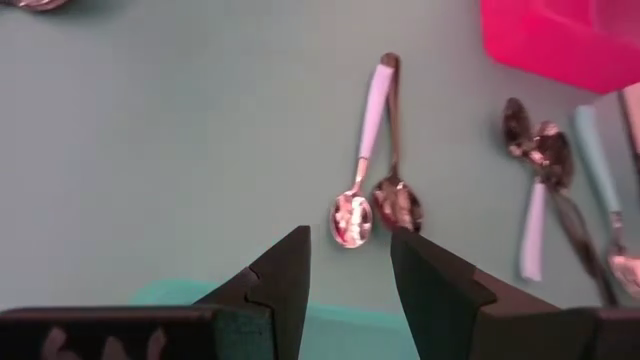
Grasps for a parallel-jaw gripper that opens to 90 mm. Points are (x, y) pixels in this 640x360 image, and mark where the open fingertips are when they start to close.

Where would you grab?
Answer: [[319, 218], [424, 208]]

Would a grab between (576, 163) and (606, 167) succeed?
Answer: Yes

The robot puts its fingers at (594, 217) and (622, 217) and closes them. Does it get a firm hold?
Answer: No

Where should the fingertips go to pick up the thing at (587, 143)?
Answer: [[561, 128], [601, 134]]

